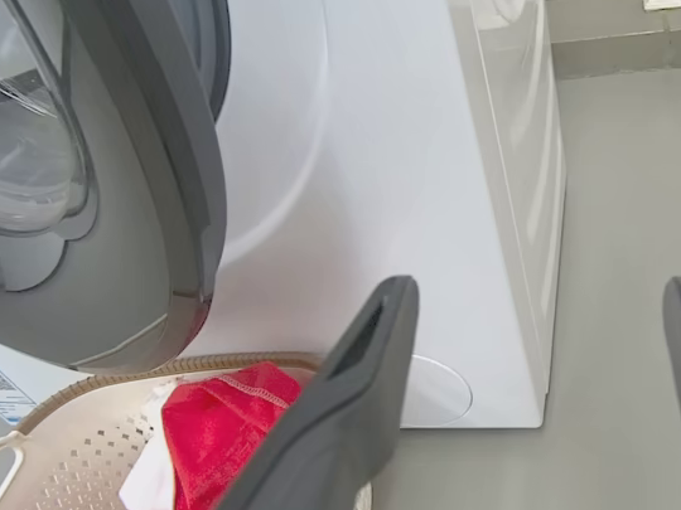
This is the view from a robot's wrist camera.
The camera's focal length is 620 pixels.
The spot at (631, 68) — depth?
Roughly 1.073 meters from the viewpoint.
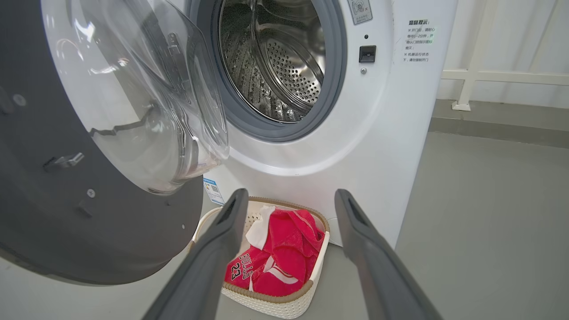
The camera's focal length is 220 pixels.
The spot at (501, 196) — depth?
Roughly 0.669 meters from the viewpoint.
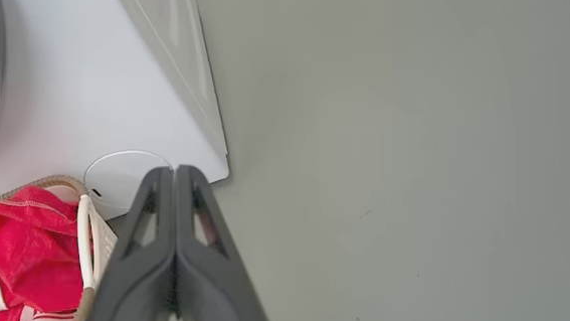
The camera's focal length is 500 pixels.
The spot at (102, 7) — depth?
Roughly 0.410 meters from the viewpoint.
